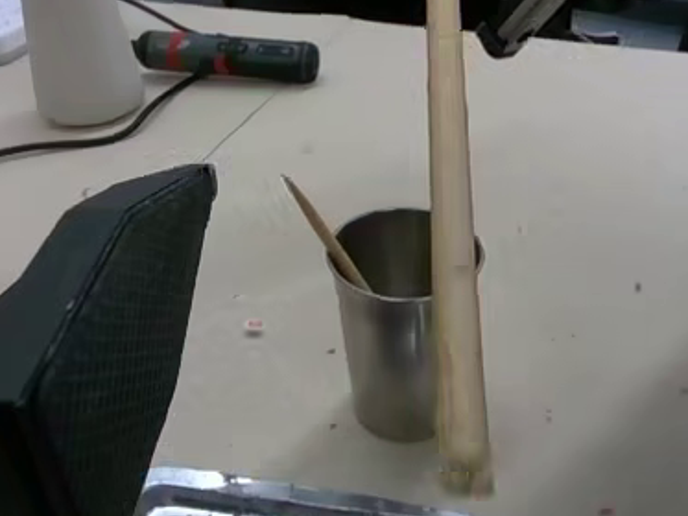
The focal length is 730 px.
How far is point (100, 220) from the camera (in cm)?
7.5
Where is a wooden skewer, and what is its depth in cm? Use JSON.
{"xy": [465, 441], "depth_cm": 7.6}
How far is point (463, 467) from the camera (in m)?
0.075
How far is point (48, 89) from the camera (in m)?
0.551
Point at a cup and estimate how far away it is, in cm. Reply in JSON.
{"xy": [386, 321], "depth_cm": 26.9}
